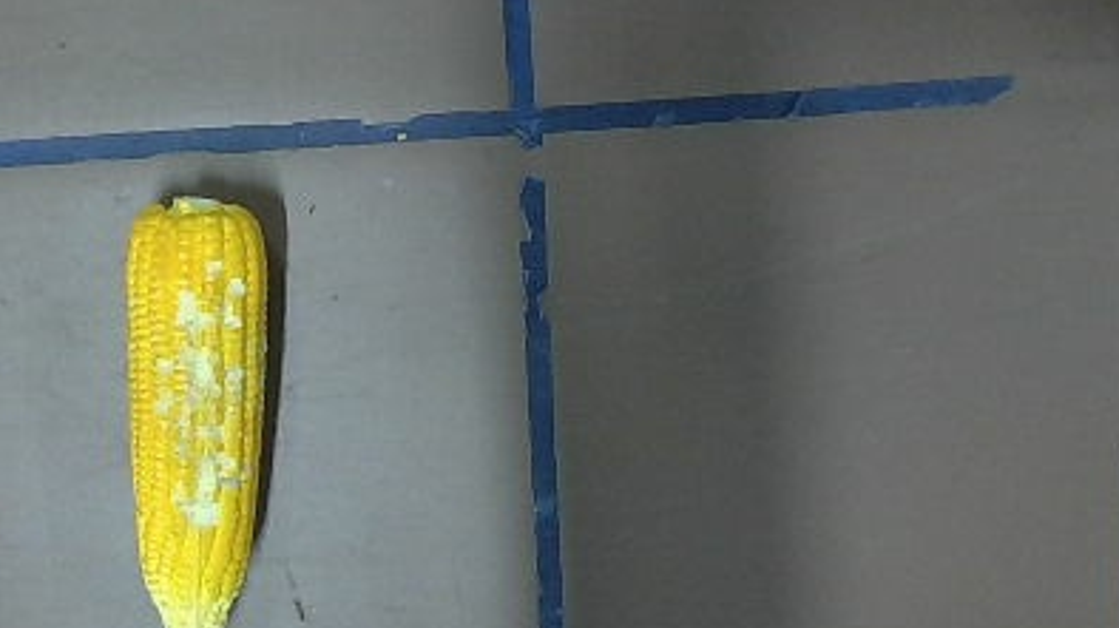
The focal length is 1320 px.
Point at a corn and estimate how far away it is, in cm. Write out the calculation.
Pixel: (194, 251)
Edges: (132, 431), (259, 431)
Size in the image = 259 - 132 = 127 px
True size: about 4.7 cm
Depth = focal length * true size / size in the image = 1320 * 4.7 / 127 = 48.9 cm
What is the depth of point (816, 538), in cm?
53.2
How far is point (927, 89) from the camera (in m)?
0.50
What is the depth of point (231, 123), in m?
0.50
